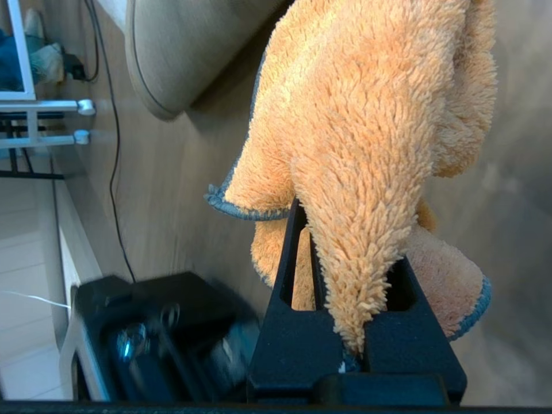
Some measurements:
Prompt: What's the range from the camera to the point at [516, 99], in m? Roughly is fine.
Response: 0.23 metres

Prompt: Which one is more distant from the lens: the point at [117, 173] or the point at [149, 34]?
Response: The point at [117, 173]

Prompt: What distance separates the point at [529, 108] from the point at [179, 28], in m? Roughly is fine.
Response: 0.33 metres

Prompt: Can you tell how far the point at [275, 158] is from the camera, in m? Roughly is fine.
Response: 0.11 metres

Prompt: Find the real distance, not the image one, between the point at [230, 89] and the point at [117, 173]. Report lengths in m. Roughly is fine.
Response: 0.67 metres

